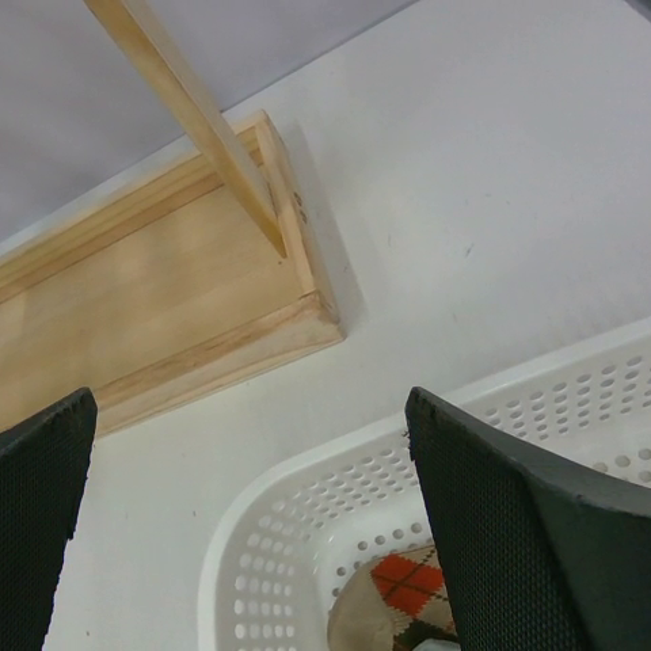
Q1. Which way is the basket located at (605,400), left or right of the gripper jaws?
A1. right

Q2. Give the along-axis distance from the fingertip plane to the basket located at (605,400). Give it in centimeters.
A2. about 6.7 cm

